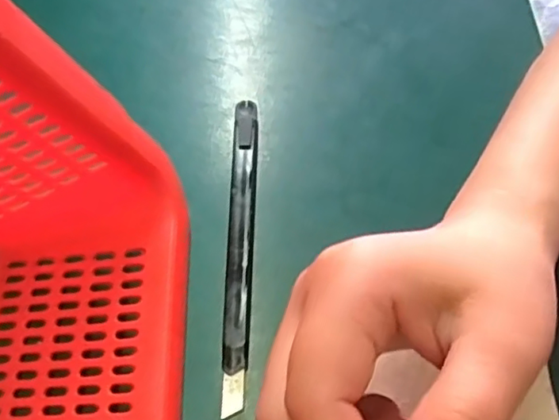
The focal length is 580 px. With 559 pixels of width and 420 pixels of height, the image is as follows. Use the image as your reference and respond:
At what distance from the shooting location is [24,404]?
0.777 ft

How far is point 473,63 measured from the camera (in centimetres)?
32.3

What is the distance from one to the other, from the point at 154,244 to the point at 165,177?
0.031 m

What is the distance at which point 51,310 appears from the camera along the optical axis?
25.4 centimetres

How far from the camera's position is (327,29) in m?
0.333

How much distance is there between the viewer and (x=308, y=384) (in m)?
0.154

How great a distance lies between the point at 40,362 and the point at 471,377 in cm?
18.0

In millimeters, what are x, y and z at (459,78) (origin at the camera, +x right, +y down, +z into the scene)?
(97, -72, 320)

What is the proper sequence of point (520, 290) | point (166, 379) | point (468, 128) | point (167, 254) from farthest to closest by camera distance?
point (468, 128)
point (167, 254)
point (166, 379)
point (520, 290)

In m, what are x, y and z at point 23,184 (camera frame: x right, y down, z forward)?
(-0.111, -0.011, 0.244)

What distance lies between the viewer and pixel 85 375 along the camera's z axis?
0.781 ft

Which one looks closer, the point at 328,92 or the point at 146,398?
the point at 146,398

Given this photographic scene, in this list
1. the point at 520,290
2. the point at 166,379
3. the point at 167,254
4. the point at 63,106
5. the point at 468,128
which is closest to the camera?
the point at 520,290

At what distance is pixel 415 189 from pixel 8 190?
7.51 inches

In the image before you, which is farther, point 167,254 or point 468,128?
point 468,128

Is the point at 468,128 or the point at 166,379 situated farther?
the point at 468,128

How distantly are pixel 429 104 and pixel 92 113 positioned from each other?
0.179 metres

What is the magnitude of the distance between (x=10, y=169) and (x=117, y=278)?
0.065 meters

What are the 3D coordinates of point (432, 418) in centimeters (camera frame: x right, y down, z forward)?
(3.9, 5.3, 14.9)

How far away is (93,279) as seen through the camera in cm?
25.7

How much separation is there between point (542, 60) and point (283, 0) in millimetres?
148

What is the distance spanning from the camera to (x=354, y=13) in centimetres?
33.7

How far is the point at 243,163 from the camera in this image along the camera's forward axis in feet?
0.931
